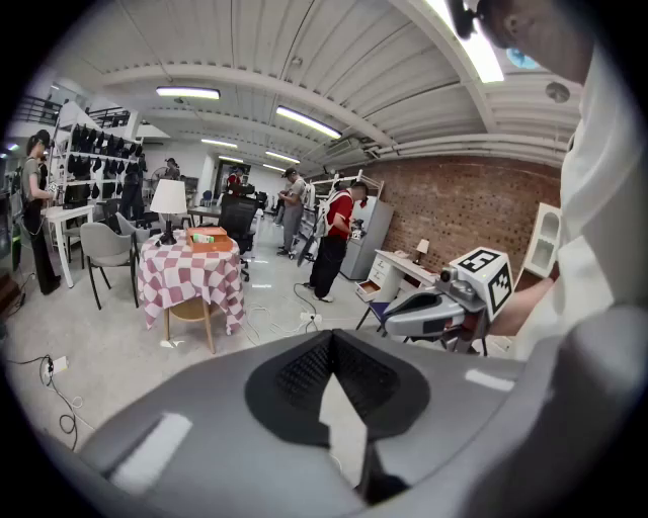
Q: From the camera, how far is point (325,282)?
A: Point (325,282) appears at a camera distance of 177.0 cm.
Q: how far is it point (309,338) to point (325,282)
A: The distance from point (309,338) to point (325,282) is 169.6 cm.
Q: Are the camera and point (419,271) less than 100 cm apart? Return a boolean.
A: False
